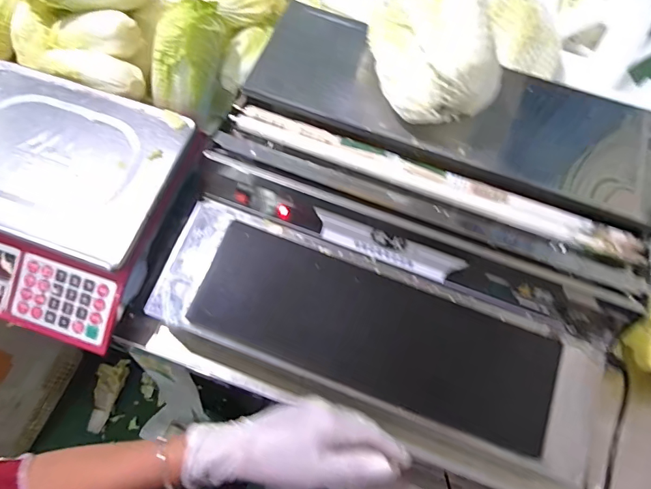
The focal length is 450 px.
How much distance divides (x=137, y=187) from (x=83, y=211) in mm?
66

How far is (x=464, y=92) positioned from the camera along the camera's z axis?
46.3 cm

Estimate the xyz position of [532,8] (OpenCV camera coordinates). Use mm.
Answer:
(295, -339, 658)

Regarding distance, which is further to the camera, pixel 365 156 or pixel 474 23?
pixel 365 156

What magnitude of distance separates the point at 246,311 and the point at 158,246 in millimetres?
169

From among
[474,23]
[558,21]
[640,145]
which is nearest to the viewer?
[474,23]

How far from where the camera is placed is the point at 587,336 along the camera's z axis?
1.645 feet

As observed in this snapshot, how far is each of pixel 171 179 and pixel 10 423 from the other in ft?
2.372

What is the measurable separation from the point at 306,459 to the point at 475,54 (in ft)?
1.288

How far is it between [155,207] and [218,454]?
12.12 inches

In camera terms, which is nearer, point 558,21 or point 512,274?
point 512,274

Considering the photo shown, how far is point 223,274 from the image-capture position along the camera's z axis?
496 millimetres

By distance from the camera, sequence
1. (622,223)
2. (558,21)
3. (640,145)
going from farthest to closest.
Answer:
(558,21) → (640,145) → (622,223)

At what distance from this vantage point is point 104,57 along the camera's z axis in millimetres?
601

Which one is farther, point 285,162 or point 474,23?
point 285,162

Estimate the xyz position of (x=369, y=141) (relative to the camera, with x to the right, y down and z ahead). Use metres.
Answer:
(0.048, -0.117, 0.510)

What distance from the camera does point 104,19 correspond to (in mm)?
599

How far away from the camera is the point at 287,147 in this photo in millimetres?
498

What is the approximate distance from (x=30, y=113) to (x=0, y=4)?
279 mm

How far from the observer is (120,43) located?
603 mm

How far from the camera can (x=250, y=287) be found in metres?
0.498

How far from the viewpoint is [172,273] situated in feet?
1.634

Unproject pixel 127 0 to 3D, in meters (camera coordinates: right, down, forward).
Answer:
(-0.277, -0.339, 0.612)
